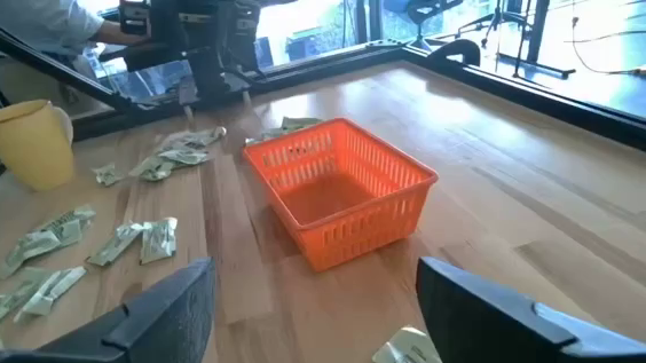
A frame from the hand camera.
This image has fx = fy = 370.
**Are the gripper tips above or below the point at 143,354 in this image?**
Above.

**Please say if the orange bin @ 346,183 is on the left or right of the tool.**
Right.

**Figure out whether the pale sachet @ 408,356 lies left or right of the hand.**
Right.

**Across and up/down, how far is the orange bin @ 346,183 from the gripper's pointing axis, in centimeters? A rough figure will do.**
5 cm to the right, 6 cm down.

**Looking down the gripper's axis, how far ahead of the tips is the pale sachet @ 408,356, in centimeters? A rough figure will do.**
8 cm.

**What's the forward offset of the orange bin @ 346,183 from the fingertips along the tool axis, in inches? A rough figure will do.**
11 in.

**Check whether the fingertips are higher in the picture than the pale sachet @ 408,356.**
Yes.

